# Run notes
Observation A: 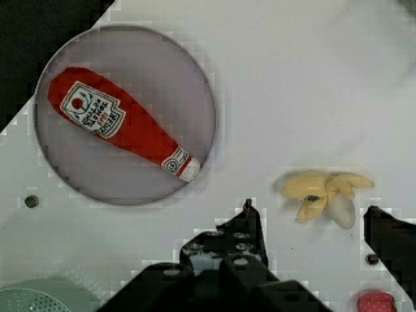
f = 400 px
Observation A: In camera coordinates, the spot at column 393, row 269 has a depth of 153 mm.
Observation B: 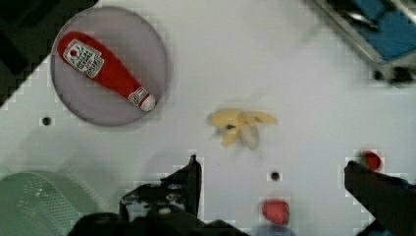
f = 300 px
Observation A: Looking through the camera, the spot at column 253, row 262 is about 112 mm away.
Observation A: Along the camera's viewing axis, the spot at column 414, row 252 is 137 mm out.
